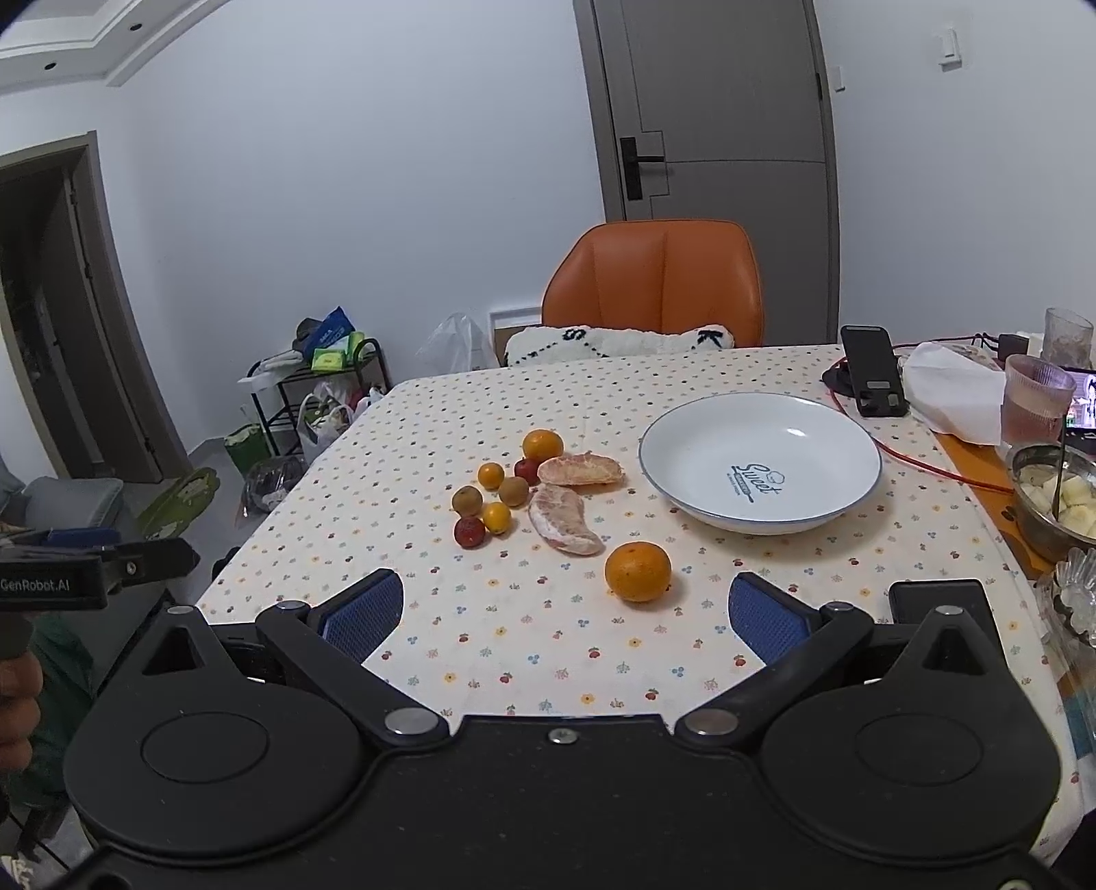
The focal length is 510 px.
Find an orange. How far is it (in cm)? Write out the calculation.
Pixel: (637, 569)
Opposite edges: (604, 571), (670, 571)
Span in the image = 670 − 604 = 66 px
True span ≈ 4.3 cm
Depth = focal length × true span / span in the image = 510 × 4.3 / 66 = 33.2 cm
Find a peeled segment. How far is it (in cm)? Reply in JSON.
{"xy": [553, 508], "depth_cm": 40.7}
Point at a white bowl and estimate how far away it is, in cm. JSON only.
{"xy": [747, 461], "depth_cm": 44.0}
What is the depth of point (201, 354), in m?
2.148
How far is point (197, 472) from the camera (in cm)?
227.3
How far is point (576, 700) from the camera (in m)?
0.268
